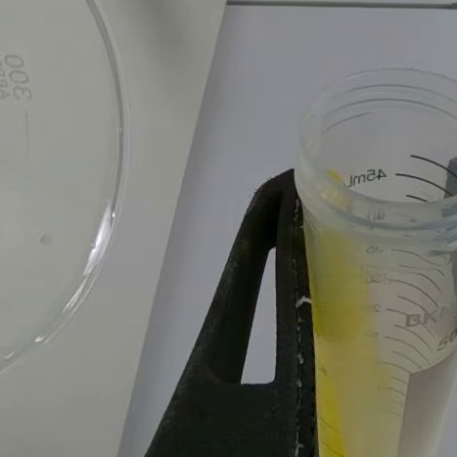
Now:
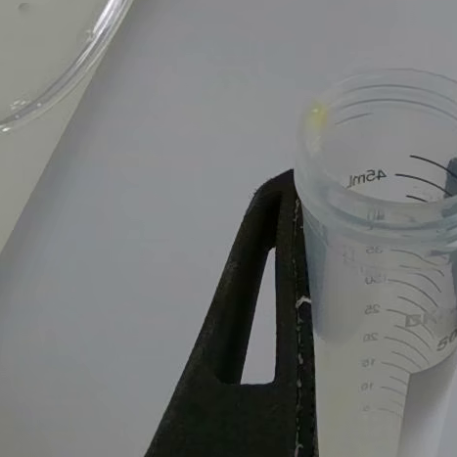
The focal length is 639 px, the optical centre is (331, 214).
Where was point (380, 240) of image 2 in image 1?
moved
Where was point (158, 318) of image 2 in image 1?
hidden
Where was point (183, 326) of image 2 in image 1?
hidden
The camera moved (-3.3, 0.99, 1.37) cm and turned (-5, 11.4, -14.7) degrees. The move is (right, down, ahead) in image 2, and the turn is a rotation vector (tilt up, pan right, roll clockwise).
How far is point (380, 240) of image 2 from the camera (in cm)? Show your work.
Same point in image 1: it moved, so can't triangulate
Depth ≈ 13.2 cm
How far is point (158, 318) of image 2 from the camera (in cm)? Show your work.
Same point in image 1: hidden, so can't triangulate
Depth ≈ 33.5 cm
